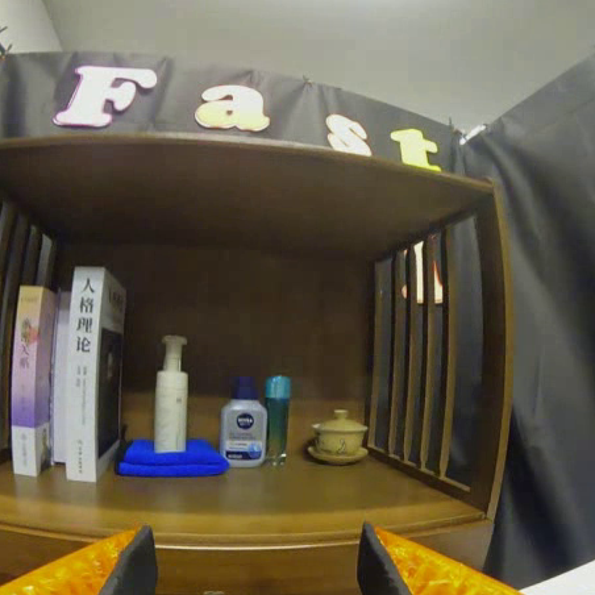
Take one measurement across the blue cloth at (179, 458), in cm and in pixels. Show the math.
Actual size ≈ 12.4 cm
Opposite edges: (121, 458), (224, 458)
Apparent size = 224 - 121 = 103 px
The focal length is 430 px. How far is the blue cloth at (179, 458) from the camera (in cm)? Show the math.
Distance = focal length * actual size / apparent size = 430 * 12.4 / 103 = 51.8 cm
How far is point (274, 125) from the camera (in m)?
1.164
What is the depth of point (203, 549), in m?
0.301
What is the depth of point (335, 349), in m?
0.714
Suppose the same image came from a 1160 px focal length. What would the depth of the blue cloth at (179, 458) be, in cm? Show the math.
Distance = focal length * actual size / apparent size = 1160 * 12.4 / 103 = 139.7 cm
